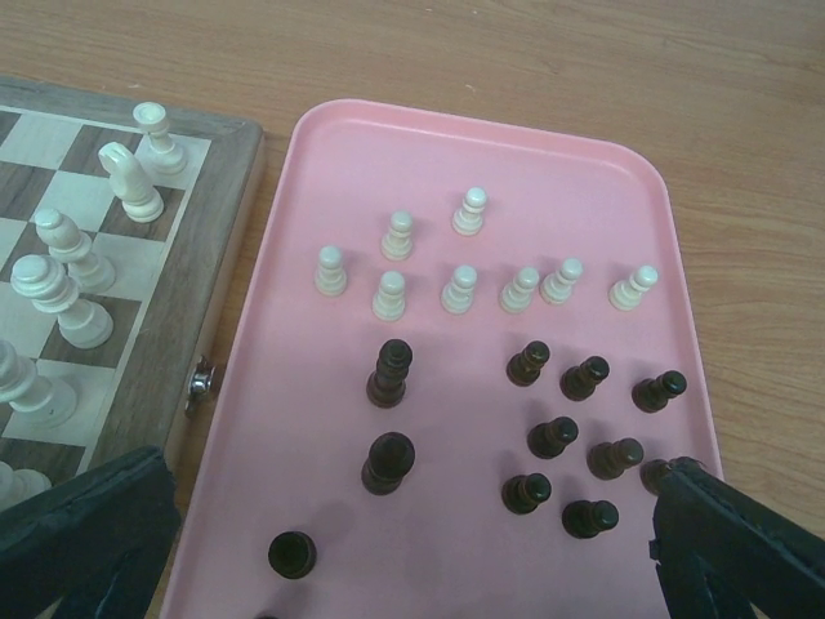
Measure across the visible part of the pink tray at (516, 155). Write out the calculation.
Physical size ≈ 22.0 cm
Opposite edges: (230, 354), (714, 436)
Size in pixels = sqrt((714 - 230)^2 + (436 - 354)^2) = 491 px
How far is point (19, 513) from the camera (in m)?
0.068
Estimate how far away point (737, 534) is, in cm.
6.9
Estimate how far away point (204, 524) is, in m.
0.193
